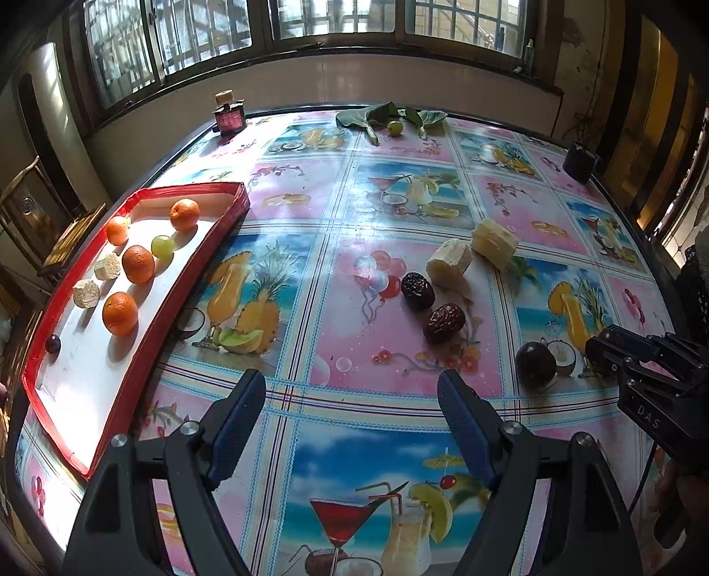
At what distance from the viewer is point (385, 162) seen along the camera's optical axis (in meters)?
0.311

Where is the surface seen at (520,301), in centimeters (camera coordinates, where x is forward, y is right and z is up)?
(18.9, 13.5, -0.1)

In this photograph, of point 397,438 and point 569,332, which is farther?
point 569,332

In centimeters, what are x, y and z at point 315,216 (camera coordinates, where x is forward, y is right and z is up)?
(24.8, -3.4, 7.8)

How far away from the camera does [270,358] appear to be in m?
0.171

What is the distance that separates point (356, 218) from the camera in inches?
9.67

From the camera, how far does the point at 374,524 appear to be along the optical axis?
0.111 m

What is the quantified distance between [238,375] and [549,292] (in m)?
0.254

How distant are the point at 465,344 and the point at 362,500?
4.67 inches

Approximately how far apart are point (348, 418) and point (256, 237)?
17.7 centimetres

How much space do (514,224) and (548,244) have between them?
43 mm

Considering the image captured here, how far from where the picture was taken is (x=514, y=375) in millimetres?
156

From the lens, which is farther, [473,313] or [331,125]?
[331,125]

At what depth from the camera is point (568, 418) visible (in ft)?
0.435

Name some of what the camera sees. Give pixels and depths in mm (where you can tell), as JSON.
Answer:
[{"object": "small dark red bottle", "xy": [229, 115], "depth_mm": 390}, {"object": "wide barred window", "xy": [309, 26]}]

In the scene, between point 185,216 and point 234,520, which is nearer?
point 234,520

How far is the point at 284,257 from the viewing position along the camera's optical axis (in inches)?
8.68

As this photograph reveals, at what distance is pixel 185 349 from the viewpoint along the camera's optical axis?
0.571 feet
